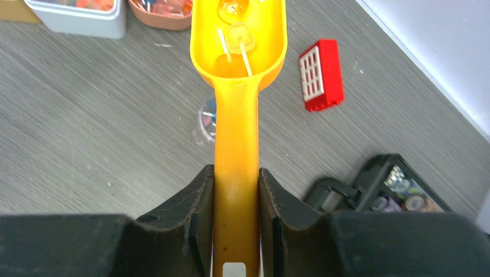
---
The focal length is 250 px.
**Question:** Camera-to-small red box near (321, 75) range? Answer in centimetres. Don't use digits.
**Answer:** thirty-eight centimetres

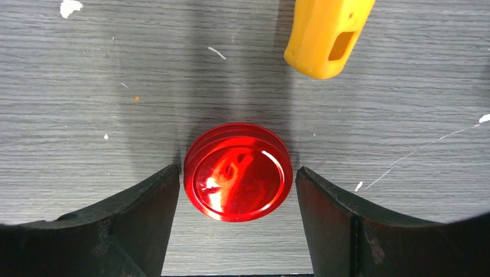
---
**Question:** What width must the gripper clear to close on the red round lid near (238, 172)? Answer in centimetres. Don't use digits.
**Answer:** six centimetres

